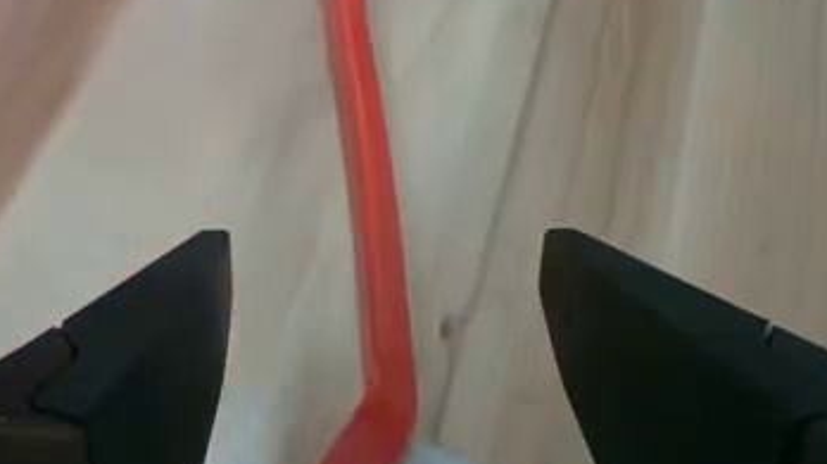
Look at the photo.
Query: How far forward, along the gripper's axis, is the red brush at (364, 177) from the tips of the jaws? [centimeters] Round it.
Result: About 5 cm
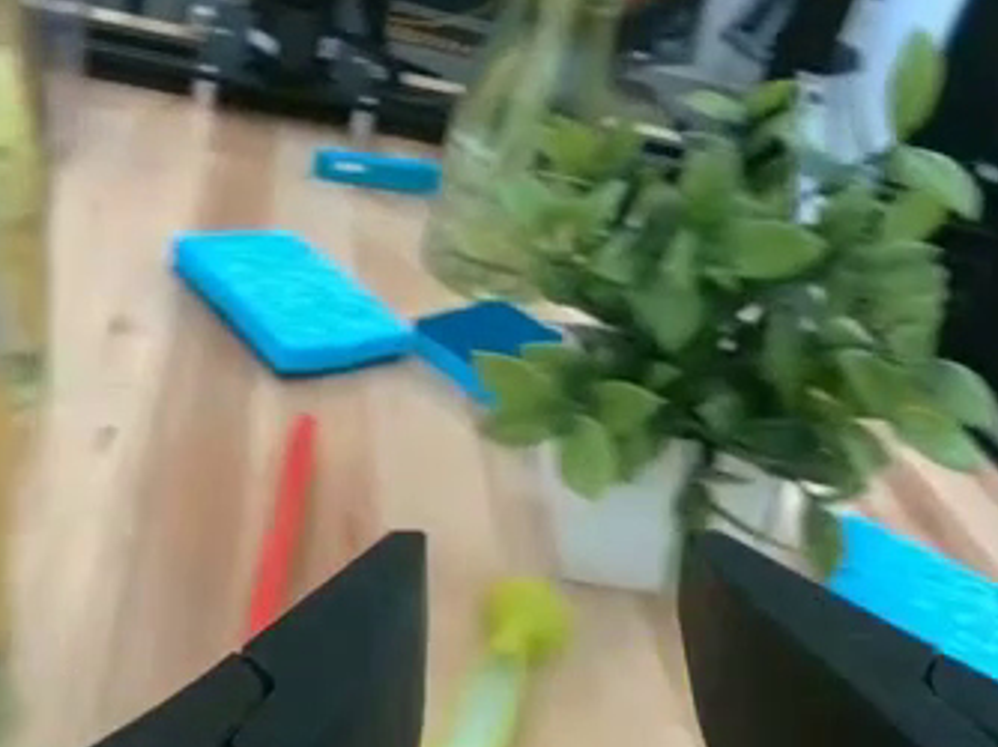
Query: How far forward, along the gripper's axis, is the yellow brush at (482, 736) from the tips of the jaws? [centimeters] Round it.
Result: About 11 cm
